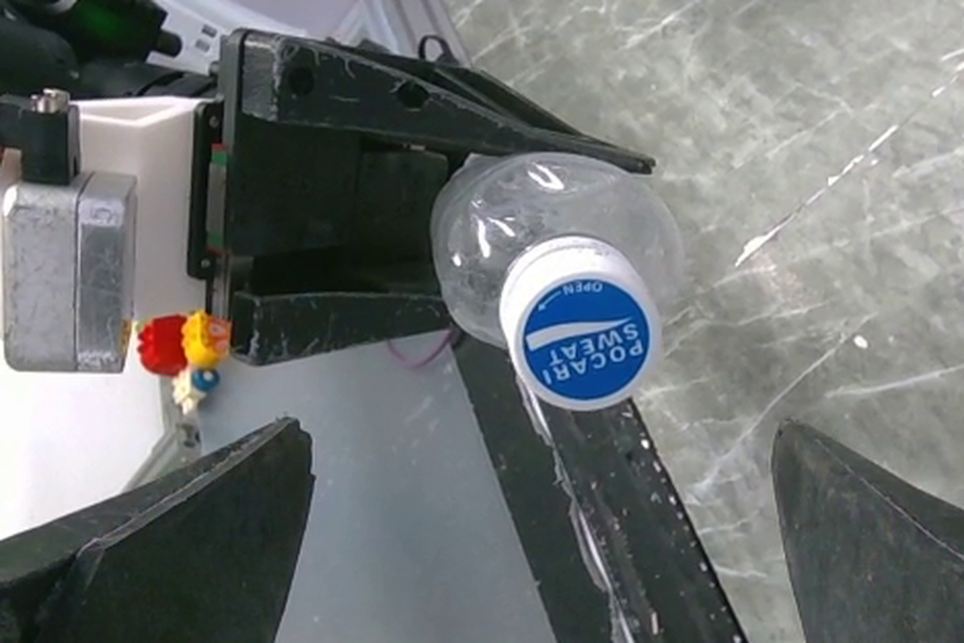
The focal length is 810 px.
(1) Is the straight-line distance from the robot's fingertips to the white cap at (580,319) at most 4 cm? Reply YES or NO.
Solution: YES
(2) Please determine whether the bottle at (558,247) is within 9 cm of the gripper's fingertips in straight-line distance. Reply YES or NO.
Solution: YES
